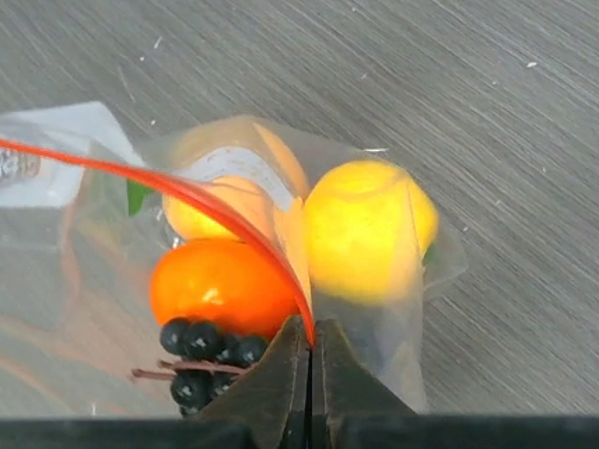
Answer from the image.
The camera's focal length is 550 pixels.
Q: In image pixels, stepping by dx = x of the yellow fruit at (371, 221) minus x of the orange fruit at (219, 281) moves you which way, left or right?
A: right
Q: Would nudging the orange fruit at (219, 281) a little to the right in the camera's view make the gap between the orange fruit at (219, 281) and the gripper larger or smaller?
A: smaller
